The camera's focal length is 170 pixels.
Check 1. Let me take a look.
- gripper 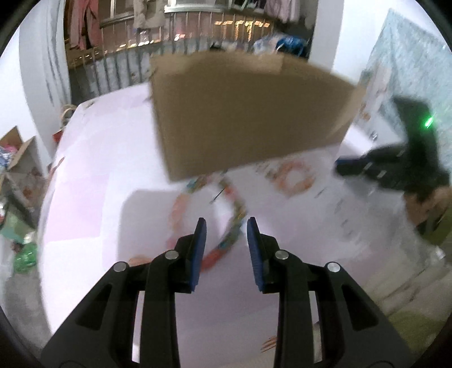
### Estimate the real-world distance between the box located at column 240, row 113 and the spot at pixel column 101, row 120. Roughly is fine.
Roughly 32 cm.

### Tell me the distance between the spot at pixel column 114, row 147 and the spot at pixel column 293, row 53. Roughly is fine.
Roughly 180 cm.

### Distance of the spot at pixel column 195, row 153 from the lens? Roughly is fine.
Roughly 17 cm.

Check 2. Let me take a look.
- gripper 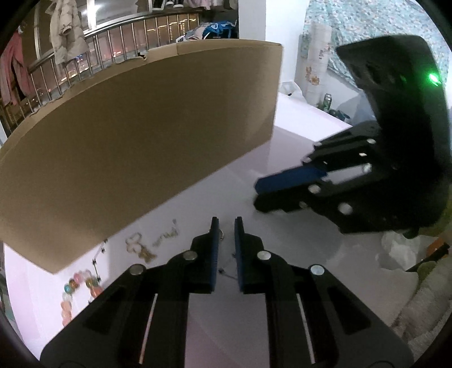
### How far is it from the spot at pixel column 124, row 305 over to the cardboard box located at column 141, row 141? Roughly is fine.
Roughly 9 cm.

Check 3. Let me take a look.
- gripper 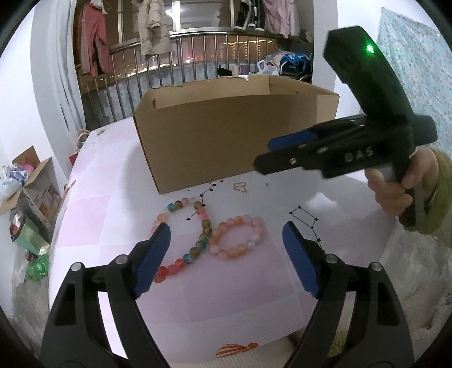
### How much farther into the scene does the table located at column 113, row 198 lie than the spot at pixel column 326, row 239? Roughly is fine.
Roughly 6 cm.

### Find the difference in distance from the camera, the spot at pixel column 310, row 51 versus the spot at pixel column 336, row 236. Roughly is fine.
Roughly 127 cm.

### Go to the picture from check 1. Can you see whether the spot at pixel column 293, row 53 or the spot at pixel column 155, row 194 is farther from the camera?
The spot at pixel column 293, row 53.

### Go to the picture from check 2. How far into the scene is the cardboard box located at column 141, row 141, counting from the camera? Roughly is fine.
Roughly 10 cm.

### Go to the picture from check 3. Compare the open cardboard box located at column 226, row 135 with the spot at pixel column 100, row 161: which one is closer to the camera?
The open cardboard box located at column 226, row 135.

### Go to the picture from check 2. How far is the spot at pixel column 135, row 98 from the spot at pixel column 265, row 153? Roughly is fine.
Roughly 14 cm.

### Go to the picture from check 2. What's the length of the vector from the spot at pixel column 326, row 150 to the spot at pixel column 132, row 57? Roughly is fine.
Roughly 235 cm.

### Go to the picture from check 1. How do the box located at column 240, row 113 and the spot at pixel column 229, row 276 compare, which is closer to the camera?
The spot at pixel column 229, row 276.

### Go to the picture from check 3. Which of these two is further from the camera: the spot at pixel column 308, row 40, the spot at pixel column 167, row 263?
The spot at pixel column 308, row 40.

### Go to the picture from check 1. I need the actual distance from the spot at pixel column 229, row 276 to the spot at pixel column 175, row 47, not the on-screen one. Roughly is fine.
Roughly 240 cm.

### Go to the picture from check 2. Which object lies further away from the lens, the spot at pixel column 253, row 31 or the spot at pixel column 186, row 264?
The spot at pixel column 253, row 31.

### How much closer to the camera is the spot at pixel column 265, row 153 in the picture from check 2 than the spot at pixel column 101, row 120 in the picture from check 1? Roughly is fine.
10 cm.

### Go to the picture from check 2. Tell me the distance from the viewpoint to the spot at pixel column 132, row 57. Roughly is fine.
Roughly 148 cm.

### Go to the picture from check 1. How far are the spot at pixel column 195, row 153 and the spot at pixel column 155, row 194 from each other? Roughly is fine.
Roughly 6 cm.

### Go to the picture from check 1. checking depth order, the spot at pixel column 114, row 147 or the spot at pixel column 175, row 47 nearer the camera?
The spot at pixel column 114, row 147.

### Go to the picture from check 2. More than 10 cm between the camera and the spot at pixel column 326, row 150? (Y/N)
Y.

